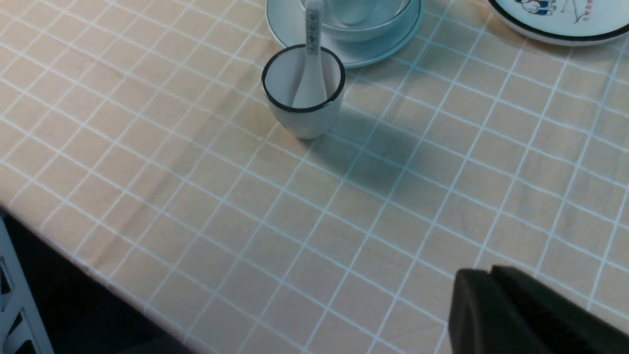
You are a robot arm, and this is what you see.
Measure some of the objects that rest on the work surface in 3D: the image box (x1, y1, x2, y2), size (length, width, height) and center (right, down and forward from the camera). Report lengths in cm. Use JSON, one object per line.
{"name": "white cup", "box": [262, 44, 345, 139], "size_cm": [7.6, 7.3, 7.6], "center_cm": [-0.7, -7.6, 44.6]}

